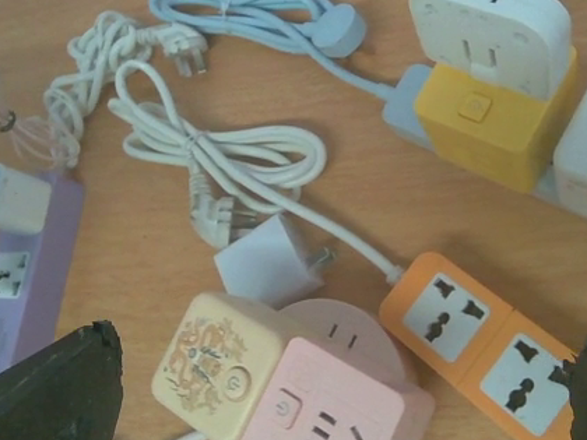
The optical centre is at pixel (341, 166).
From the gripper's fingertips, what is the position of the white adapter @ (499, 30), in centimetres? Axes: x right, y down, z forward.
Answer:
(6.1, -8.6, 11.6)
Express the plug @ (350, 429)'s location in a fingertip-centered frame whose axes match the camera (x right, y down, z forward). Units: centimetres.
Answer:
(0.3, 7.3, 12.6)
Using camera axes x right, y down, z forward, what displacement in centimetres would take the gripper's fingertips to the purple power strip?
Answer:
(-22.8, 7.7, 28.4)
